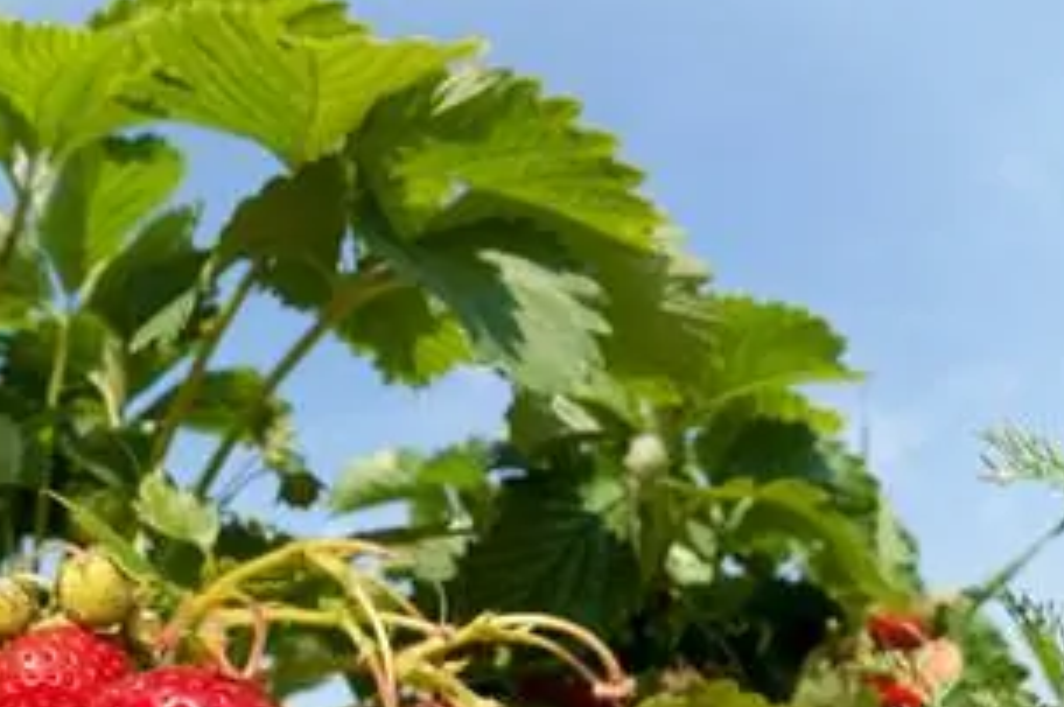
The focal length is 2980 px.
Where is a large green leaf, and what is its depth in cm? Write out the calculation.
Location: (267, 61)
Opposite edges: (96, 26), (470, 50)
Size in pixels = sqrt((470 - 96)**2 + (50 - 26)**2) = 375 px
Real size ~ 6.9 cm
Distance from the camera = focal length * real size / size in pixels = 2980 * 6.9 / 375 = 54.8 cm
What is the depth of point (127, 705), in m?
0.433
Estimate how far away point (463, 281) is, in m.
0.561
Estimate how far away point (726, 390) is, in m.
0.678
